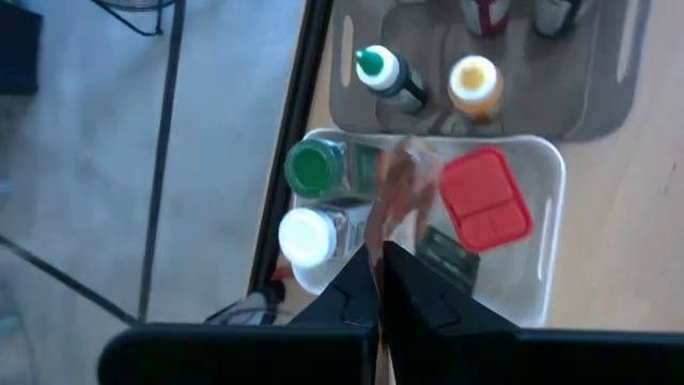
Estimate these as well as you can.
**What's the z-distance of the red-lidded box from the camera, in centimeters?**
The picture puts the red-lidded box at a depth of 23 centimetres.

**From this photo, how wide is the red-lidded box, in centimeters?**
Edge to edge, the red-lidded box spans 5 centimetres.

